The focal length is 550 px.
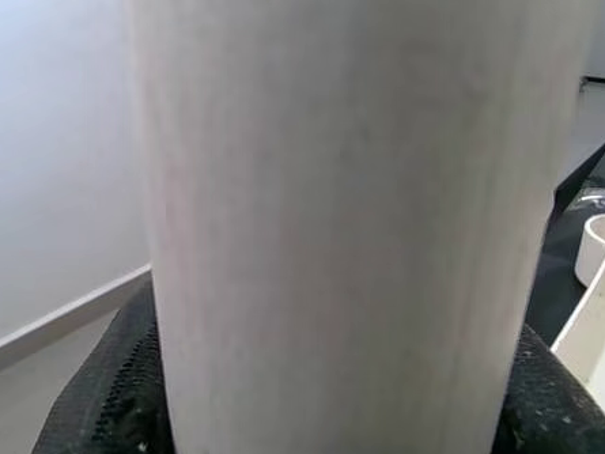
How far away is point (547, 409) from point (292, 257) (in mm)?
36

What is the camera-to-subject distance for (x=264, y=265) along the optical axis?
0.05 metres

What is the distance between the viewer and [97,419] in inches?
2.34

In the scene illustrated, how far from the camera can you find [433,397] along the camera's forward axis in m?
0.06

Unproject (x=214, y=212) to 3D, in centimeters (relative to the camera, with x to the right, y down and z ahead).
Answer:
(-0.9, -0.1, 5.3)

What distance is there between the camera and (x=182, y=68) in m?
0.05

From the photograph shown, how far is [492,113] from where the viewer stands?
0.05m

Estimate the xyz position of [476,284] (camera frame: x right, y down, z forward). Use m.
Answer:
(0.017, 0.006, 0.056)

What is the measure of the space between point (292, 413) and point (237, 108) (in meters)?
0.03

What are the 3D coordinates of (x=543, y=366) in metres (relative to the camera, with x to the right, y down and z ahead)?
(0.030, 0.017, 0.071)

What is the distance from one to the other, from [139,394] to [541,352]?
51mm

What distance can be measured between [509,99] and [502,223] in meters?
0.01

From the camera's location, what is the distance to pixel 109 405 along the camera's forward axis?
0.199 feet

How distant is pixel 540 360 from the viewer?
0.07 metres

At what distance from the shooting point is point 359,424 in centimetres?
5.6

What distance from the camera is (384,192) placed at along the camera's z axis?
50 mm
